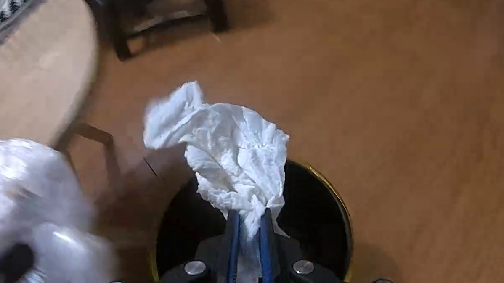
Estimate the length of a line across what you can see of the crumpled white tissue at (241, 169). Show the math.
True size ≈ 5.8 cm
Endpoints: (200, 196), (288, 139)
Apparent size = sqrt((288 - 200)^2 + (196 - 139)^2) = 105 px
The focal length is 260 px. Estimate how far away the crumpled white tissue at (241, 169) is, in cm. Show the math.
Distance from the camera = focal length * true size / apparent size = 260 * 5.8 / 105 = 14.4 cm
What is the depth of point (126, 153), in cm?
66.2
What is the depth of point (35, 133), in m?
0.15
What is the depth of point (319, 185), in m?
0.30
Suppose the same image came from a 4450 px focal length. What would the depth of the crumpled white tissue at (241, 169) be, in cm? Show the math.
Distance from the camera = focal length * true size / apparent size = 4450 * 5.8 / 105 = 245.8 cm
